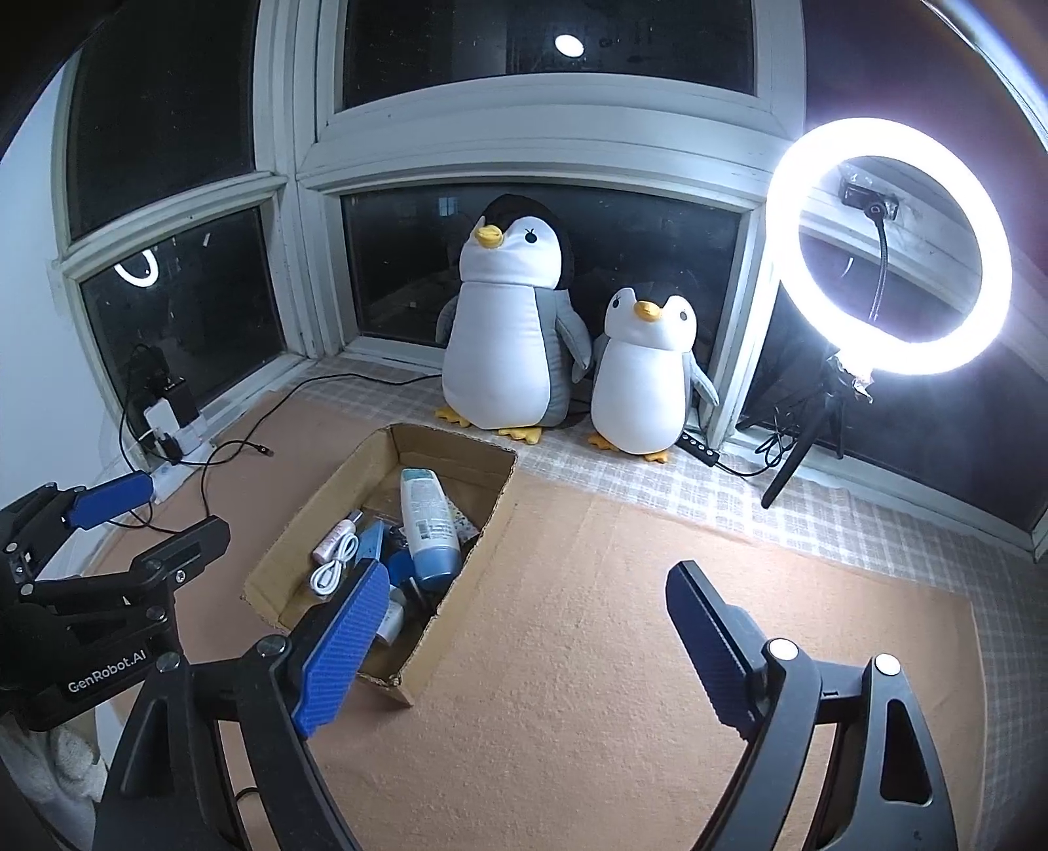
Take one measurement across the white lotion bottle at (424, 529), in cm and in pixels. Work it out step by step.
Real size ≈ 4.5 cm
Endpoints: (405, 535), (453, 522)
Size in pixels = √((453 − 405)² + (535 − 522)²) = 50 px
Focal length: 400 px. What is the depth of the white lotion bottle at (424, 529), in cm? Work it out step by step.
Distance from the camera = focal length × real size / size in pixels = 400 × 4.5 / 50 = 36.0 cm
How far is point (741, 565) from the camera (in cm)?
37.4
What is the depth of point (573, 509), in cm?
43.8
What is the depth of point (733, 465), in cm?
49.6
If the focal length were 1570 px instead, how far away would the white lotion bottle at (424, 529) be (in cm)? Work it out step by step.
Distance from the camera = focal length × real size / size in pixels = 1570 × 4.5 / 50 = 141.3 cm
